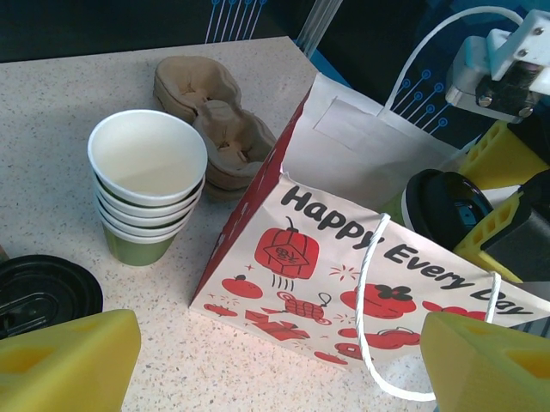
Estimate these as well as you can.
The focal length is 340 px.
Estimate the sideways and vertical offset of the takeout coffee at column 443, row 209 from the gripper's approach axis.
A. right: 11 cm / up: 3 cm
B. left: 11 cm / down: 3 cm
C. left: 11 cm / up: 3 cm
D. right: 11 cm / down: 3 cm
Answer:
D. right: 11 cm / down: 3 cm
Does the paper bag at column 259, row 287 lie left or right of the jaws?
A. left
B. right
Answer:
A. left
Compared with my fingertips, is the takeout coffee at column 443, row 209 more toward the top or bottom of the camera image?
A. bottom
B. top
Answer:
B. top
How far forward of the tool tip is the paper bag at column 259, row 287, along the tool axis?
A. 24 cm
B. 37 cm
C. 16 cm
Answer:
C. 16 cm
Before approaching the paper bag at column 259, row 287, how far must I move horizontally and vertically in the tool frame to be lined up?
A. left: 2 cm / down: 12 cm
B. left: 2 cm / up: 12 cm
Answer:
A. left: 2 cm / down: 12 cm
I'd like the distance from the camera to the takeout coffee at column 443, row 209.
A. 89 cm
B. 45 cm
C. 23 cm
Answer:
C. 23 cm
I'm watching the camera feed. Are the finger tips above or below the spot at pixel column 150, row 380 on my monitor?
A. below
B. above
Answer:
B. above
